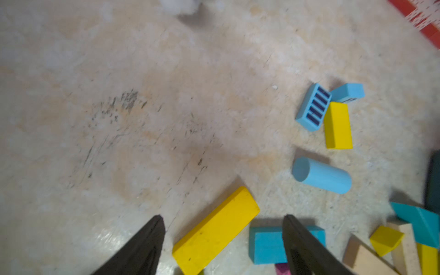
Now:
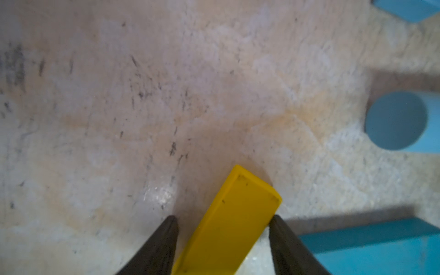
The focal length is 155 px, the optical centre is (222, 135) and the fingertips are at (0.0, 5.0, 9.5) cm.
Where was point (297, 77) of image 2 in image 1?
[264, 141]
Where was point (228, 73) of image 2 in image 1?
[234, 131]
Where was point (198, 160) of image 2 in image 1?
[212, 170]
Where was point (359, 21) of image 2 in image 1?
[290, 125]
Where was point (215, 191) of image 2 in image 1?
[217, 191]
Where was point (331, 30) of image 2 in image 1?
[279, 125]
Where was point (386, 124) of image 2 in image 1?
[298, 170]
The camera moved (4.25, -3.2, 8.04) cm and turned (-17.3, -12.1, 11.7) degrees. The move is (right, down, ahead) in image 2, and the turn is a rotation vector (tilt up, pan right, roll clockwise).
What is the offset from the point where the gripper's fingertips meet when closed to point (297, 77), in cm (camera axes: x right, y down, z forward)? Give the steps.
Same point in image 1: (264, 141)
Lens distortion: small
With the camera's turn undone = (264, 141) rotated by (17.3, 12.1, -11.7) degrees = (300, 78)
Disparity in x = 300 - 297 = 3 px, too small to triangulate
Depth by eye ~ 9.1 cm
Right of the camera ~ 4.4 cm
Down from the camera ~ -3.2 cm
From the fingertips = (right, down, depth) - fingertips = (4.4, -3.2, 9.1) - (0.0, 5.0, 9.5) = (4.4, -8.2, -0.4) cm
Would the fingertips close on that exact spot? no
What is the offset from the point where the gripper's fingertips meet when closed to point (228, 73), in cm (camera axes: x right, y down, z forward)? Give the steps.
Same point in image 1: (234, 131)
Lens distortion: small
With the camera's turn undone = (234, 131) rotated by (17.3, 12.1, -11.7) degrees = (263, 75)
Disparity in x = 263 - 228 = 35 px
Pixels from centre = 263 - 222 = 41 px
Depth = (focal length * move right - pixels from centre * move ahead) / disparity = (155 * 4.25 - 41 * 8.04) / 35 = (658.75 - 329.64) / 35 = 329.11 / 35 = 9.4 cm
Right of the camera ~ 0.4 cm
Down from the camera ~ -3.6 cm
From the fingertips = (right, down, depth) - fingertips = (0.4, -3.6, 9.4) - (0.0, 5.0, 9.5) = (0.4, -8.6, -0.1) cm
Would the fingertips close on that exact spot? no
